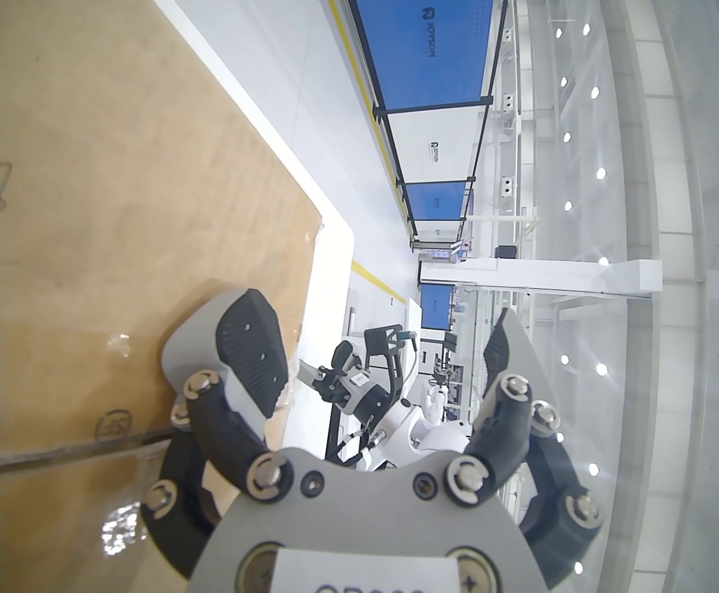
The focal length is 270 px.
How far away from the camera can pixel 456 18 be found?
1.739 m

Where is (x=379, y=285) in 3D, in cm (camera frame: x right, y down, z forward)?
(16.9, -13.8, 342.6)

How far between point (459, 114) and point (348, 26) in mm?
1291

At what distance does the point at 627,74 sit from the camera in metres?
3.996

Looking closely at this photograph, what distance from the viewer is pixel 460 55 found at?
200.6cm

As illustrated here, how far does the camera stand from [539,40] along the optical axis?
546.7 cm

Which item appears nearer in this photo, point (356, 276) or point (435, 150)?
point (356, 276)

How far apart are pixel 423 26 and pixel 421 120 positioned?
0.913 metres

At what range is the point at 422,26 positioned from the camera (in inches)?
71.95

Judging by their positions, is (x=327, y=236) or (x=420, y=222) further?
(x=420, y=222)

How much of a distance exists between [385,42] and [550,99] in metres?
5.812

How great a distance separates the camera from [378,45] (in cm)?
201.3

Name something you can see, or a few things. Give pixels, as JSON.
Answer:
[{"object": "closed cardboard box", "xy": [140, 168]}]

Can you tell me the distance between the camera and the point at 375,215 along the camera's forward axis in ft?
10.006

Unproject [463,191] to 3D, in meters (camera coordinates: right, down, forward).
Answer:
(1.435, -1.557, 3.940)

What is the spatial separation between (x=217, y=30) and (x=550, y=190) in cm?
652.2

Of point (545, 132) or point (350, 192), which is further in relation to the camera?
point (545, 132)

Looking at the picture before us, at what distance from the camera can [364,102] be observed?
7.720 feet
